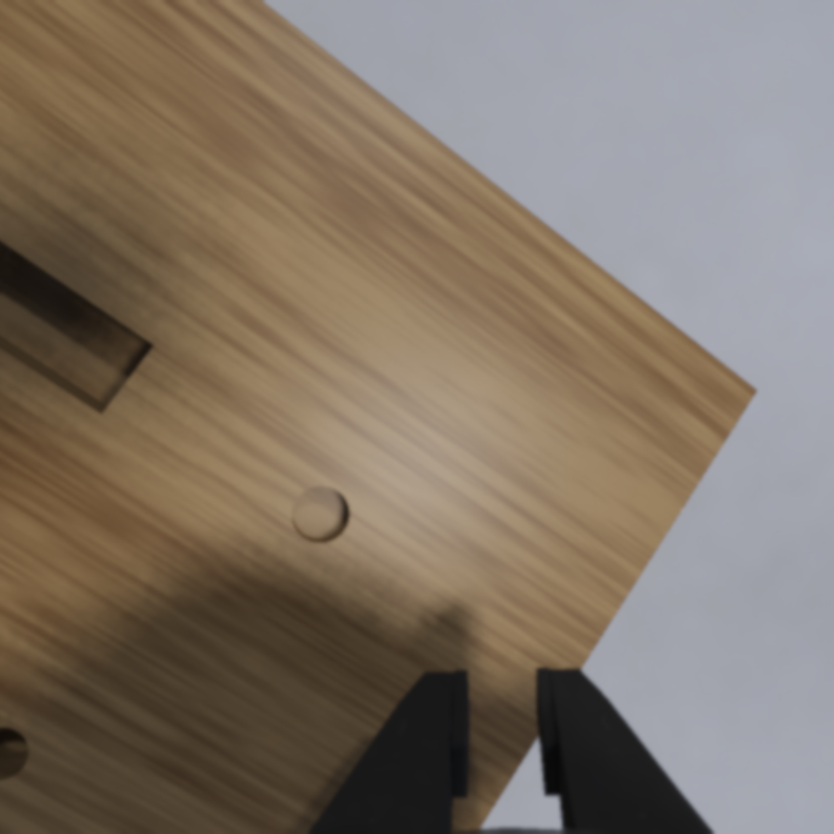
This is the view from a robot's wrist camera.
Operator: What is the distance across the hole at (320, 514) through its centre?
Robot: 1.3 centimeters.
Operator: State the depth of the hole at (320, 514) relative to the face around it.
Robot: 0.9 centimeters.
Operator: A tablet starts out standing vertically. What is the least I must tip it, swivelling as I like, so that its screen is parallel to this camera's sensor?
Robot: 82 deg.
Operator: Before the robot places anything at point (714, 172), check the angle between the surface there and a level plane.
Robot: 0 deg.
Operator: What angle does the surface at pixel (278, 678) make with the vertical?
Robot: 90 deg.
